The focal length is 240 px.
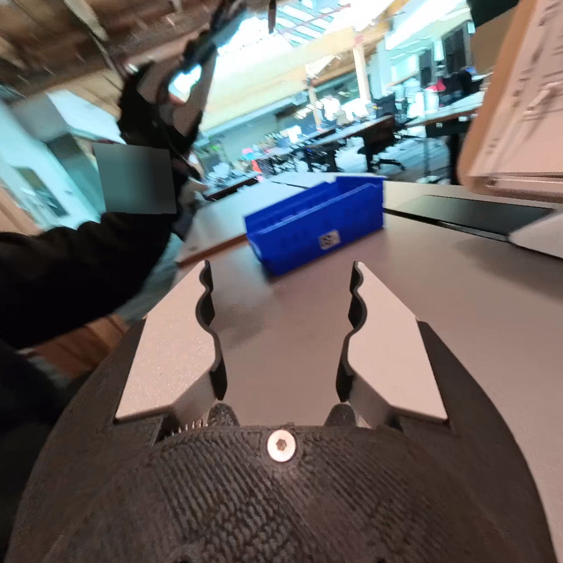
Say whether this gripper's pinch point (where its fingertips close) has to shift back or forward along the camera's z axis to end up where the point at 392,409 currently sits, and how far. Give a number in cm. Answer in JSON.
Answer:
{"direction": "back", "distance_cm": 9.2}

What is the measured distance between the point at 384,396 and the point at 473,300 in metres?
0.292

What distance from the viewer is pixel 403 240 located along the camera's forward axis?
44.3 centimetres

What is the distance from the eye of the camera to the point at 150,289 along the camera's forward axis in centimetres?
306.7

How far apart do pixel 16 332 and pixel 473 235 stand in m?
0.716

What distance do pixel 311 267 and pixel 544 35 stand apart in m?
0.390

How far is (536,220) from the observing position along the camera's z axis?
0.358 meters

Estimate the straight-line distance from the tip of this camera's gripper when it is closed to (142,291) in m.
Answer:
3.407

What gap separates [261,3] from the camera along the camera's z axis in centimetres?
134.9

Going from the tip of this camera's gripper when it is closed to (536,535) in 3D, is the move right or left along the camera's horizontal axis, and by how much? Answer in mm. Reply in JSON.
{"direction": "right", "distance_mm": 45}

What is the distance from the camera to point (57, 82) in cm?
376.5

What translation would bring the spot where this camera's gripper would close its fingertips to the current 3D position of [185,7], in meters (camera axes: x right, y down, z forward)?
(-1.511, -4.312, 3.576)

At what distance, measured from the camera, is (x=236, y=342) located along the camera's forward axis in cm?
36.4

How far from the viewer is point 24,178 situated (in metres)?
3.409

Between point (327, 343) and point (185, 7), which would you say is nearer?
point (327, 343)

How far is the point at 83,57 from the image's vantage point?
372.9 cm

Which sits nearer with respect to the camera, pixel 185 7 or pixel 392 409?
pixel 392 409

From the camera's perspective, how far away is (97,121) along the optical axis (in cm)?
477.6

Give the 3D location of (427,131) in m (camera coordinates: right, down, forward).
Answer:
(1.150, -1.184, 1.865)

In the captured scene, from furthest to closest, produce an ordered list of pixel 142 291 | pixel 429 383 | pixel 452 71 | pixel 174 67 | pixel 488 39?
1. pixel 142 291
2. pixel 452 71
3. pixel 488 39
4. pixel 174 67
5. pixel 429 383

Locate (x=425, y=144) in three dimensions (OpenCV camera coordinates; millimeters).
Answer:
(1468, -1393, 2406)

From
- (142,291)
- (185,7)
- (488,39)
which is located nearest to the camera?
(488,39)

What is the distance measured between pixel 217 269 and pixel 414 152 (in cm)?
489.5

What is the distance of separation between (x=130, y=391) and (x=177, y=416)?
0.014 metres

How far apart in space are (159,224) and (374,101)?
448.8 cm

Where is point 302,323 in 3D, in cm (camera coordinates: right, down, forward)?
(3.1, 6.2, 34.8)

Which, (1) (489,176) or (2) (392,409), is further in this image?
(1) (489,176)
